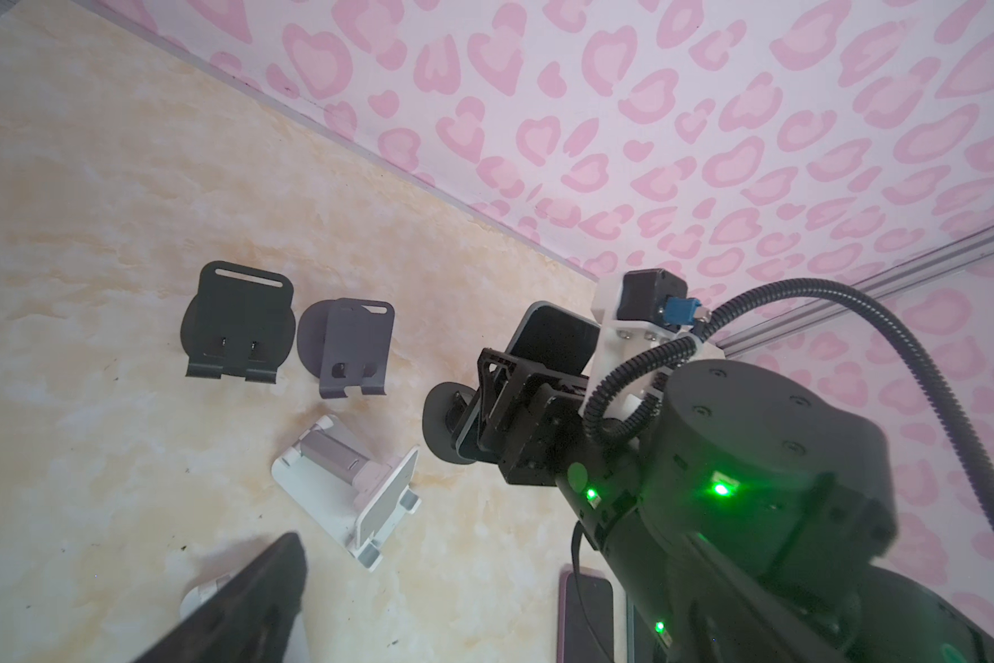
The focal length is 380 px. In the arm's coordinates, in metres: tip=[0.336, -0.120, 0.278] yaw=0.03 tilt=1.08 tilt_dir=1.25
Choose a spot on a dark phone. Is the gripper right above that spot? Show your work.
Dark phone: pixel (585, 653)
Going straight down, the gripper lands at: (292, 566)
Error right in the image ≈ 0.292 m
Error up in the image ≈ -0.075 m
Image right, in the arm's axes = (cos(yaw), sin(yaw)) = (cos(0.03), sin(0.03)) = (1.000, 0.030)
Image up, in the arm's axes = (-sin(yaw), cos(yaw)) = (-0.030, 1.000)
Move = error right · image right + error up · image up = 0.292 · (1.000, 0.030) + (-0.075) · (-0.030, 1.000) = (0.294, -0.066) m
Goal = tip + move = (0.336, -0.120) + (0.294, -0.066) = (0.630, -0.186) m
Distance to move = √(0.294² + (-0.066)²) = 0.301 m
Lined up (within 0.02 m)? 0.301 ≥ 0.02, so no
